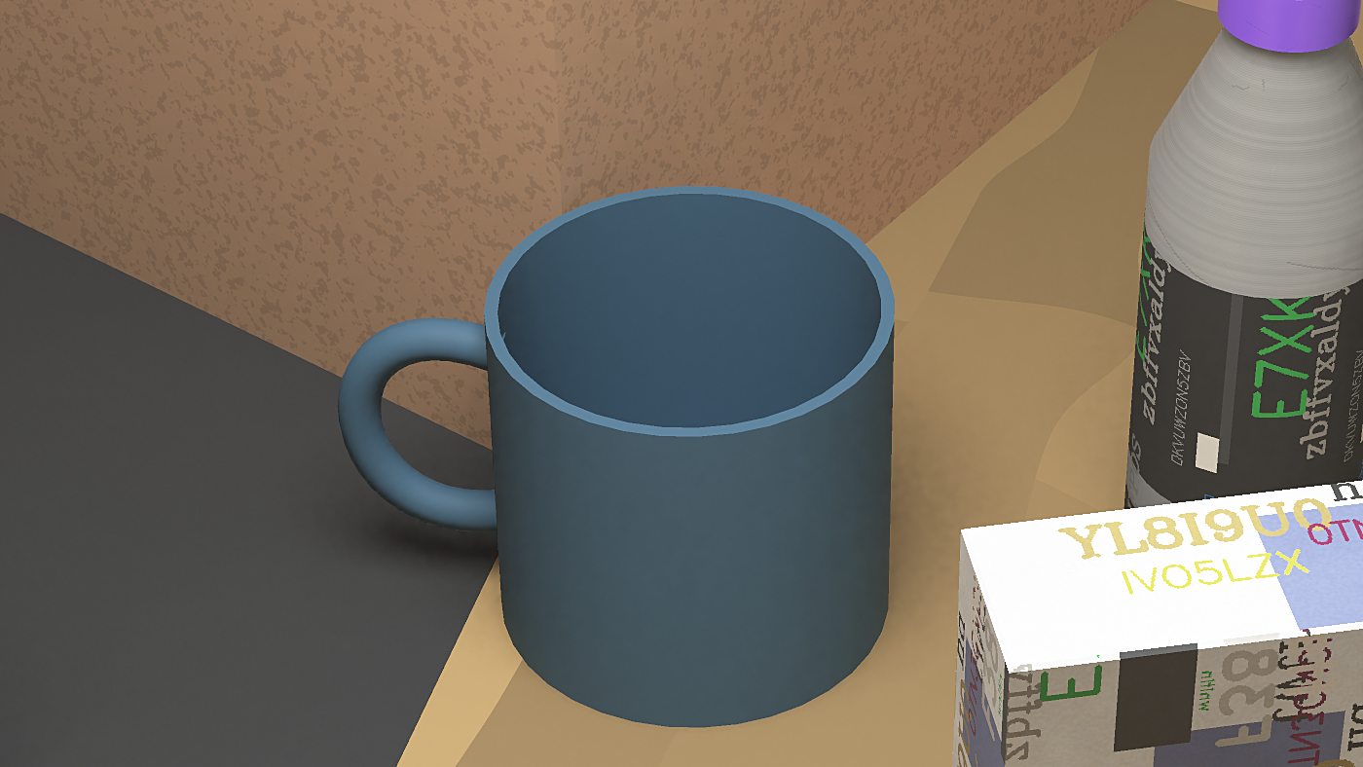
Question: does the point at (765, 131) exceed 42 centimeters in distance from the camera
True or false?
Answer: True.

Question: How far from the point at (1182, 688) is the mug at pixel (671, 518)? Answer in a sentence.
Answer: Measured point to point, the mug at pixel (671, 518) and the point at (1182, 688) are 21.3 centimeters apart.

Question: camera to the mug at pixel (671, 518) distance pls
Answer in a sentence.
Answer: The mug at pixel (671, 518) lies at roughly 86.2 centimeters from the camera.

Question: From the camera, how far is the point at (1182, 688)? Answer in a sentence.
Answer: The estimated depth of the point at (1182, 688) from the camera is 66.8 centimeters.

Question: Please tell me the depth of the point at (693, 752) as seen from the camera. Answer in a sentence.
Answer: Measured from the camera, the point at (693, 752) is 89.4 centimeters away.

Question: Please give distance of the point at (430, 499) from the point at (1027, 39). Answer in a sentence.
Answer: In the real scene, the point at (430, 499) and the point at (1027, 39) are separated by 24.5 centimeters, point to point.

